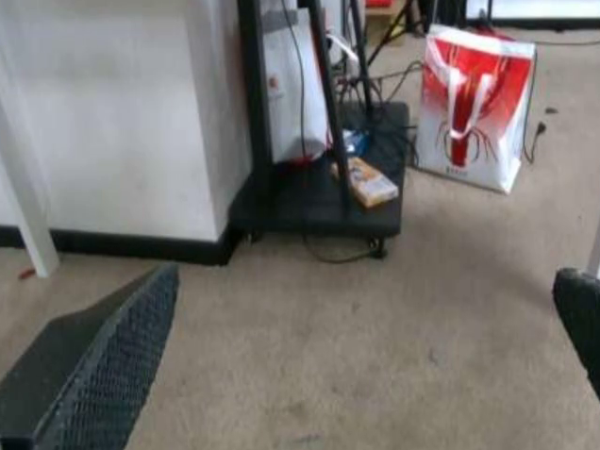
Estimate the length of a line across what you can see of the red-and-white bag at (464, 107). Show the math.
Physical size ≈ 27.2 cm
Endpoints: (422, 101), (525, 117)
Apparent size = √((525 - 422)² + (117 - 101)²) = 104 px
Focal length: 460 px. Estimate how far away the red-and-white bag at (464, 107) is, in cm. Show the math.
Distance = focal length · physical size / apparent size = 460 · 27.2 / 104 = 120.3 cm
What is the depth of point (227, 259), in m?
1.084
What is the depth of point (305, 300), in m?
0.972
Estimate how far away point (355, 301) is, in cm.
96.1
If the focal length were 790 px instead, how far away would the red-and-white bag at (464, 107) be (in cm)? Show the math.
Distance = focal length · physical size / apparent size = 790 · 27.2 / 104 = 206.6 cm
